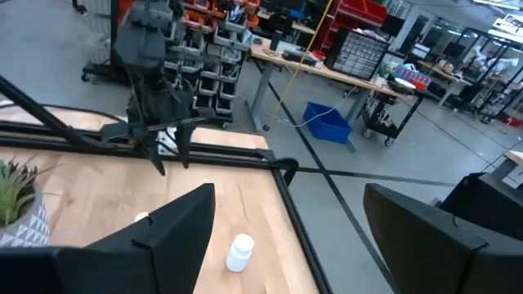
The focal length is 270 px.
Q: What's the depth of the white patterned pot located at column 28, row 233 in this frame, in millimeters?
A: That's 357 millimeters.
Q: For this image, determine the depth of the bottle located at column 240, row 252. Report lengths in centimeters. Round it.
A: It's about 48 centimeters away.
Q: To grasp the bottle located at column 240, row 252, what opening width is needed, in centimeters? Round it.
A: Close to 4 centimeters.
